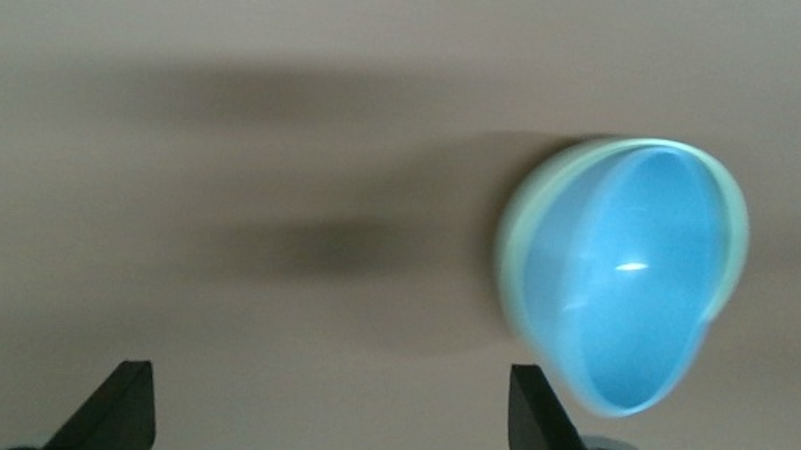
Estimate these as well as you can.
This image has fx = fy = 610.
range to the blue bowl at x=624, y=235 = 34.0 cm
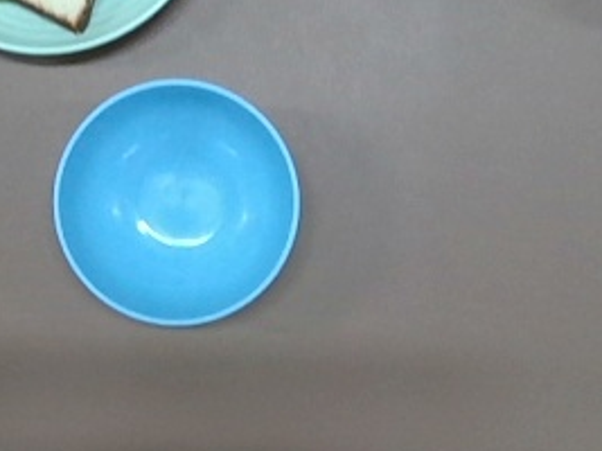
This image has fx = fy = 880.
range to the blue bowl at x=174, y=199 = 52.0 cm
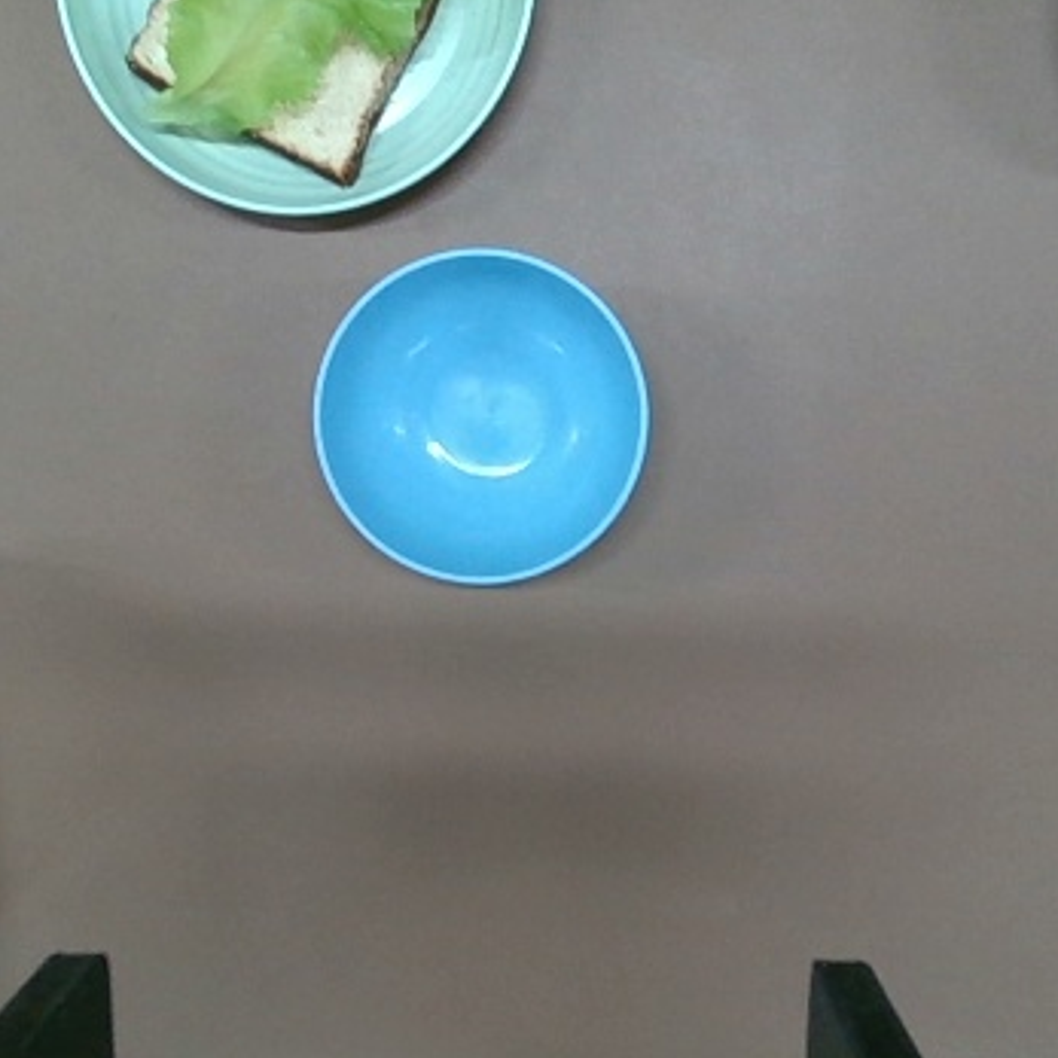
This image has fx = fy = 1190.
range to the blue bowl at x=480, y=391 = 51.6 cm
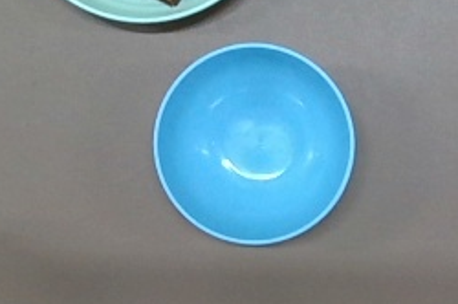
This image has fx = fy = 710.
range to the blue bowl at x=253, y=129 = 51.6 cm
